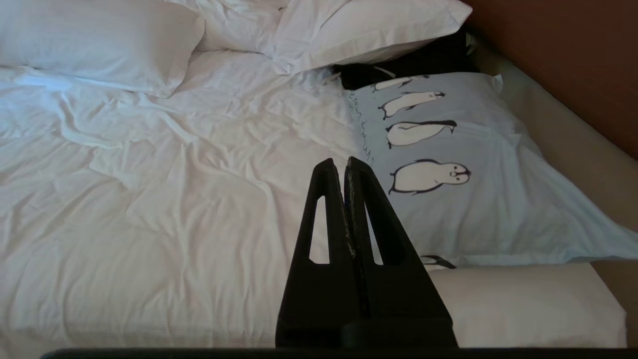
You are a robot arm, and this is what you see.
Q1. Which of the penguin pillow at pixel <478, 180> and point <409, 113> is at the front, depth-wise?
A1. the penguin pillow at pixel <478, 180>

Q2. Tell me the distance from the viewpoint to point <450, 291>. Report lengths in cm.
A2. Close to 49.0 centimetres.

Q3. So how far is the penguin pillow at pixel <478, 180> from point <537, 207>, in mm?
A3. 80 millimetres or so.

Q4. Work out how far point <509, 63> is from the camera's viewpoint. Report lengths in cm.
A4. Around 88.3 centimetres.

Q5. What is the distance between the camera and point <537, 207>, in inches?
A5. Looks like 16.8 inches.

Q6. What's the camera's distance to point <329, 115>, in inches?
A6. The depth is 33.8 inches.

